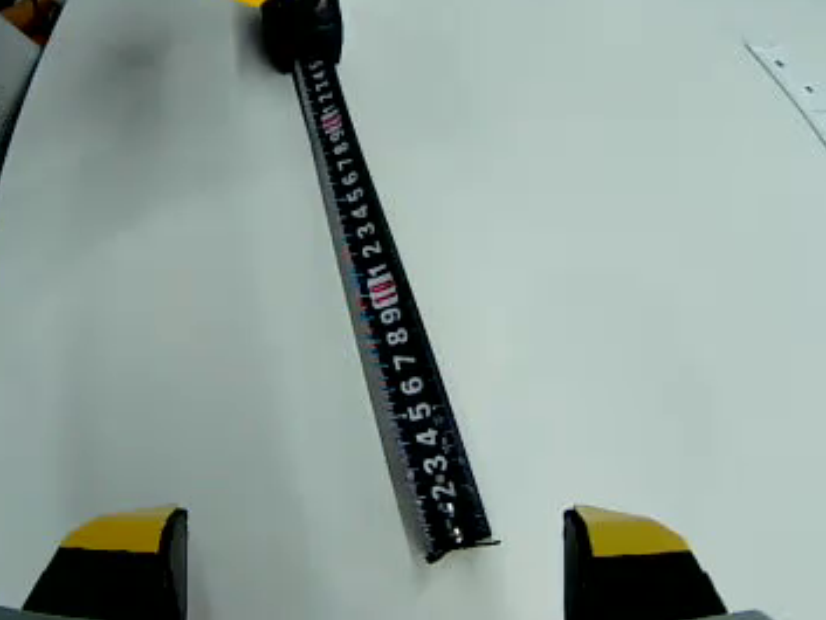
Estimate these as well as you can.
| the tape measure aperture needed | 2.4 cm |
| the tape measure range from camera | 15.5 cm |
